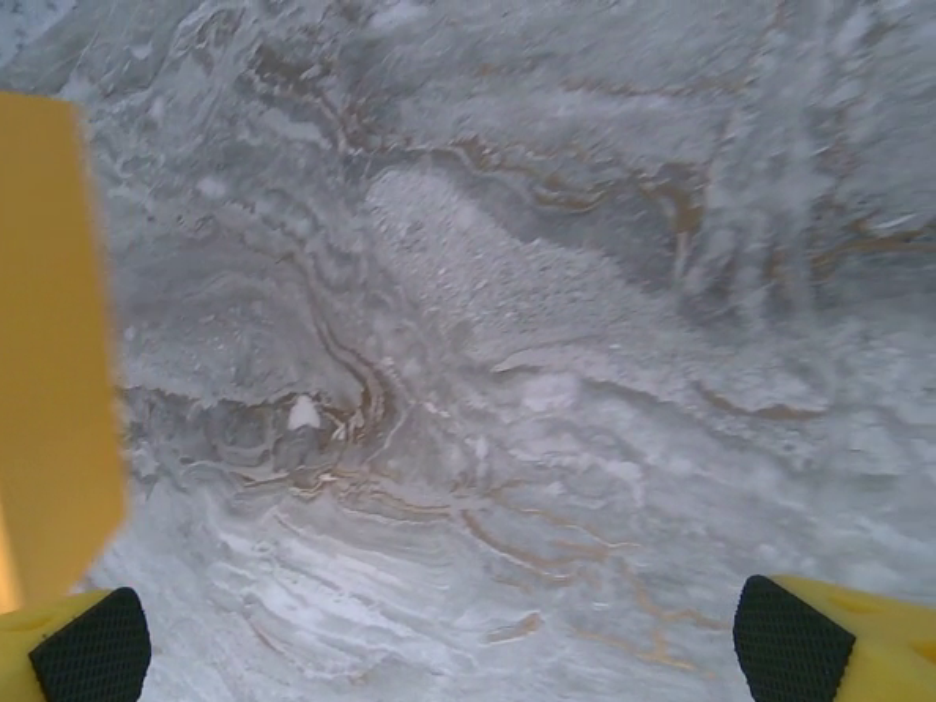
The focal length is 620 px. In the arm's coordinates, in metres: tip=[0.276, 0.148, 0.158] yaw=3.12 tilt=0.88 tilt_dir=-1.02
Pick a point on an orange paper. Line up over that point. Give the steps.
Orange paper: pixel (7, 316)
Going straight down, the gripper lands at: (670, 572)
Gap right in the image ≈ -0.165 m
Gap up in the image ≈ 0.083 m
Image right, in the arm's axes = (cos(yaw), sin(yaw)) = (cos(3.12), sin(3.12)) = (-1.000, 0.022)
Image up, in the arm's axes = (-sin(yaw), cos(yaw)) = (-0.022, -1.000)
Move = gap right × image right + gap up × image up = -0.165 × (-1.000, 0.022) + 0.083 × (-0.022, -1.000) = (0.163, -0.087) m
New position = tip + move = (0.276, 0.148) + (0.163, -0.087) = (0.439, 0.061) m
Distance to move = √(0.163² + (-0.087)²) = 0.185 m
Lined up already (within 0.02 m)? 0.185 ≥ 0.02, so no
